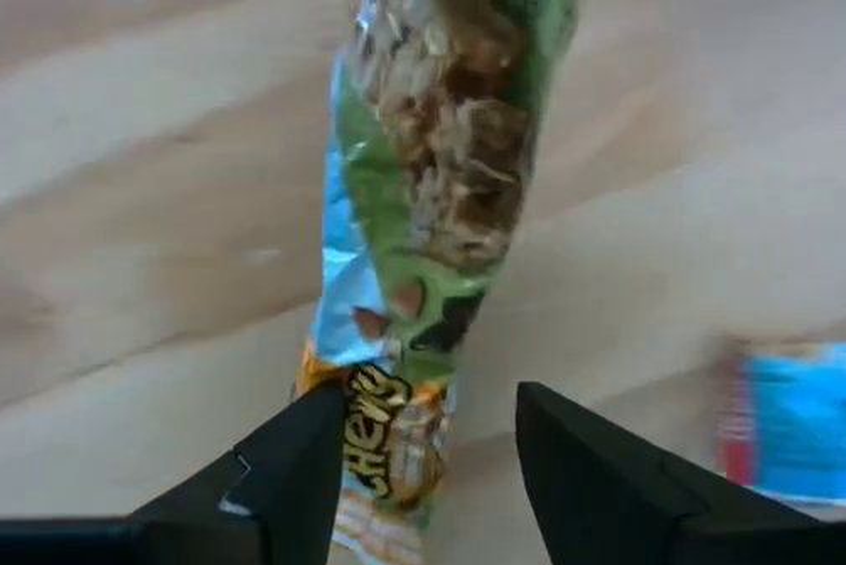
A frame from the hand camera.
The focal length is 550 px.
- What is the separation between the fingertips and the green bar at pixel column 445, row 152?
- ~50 millimetres
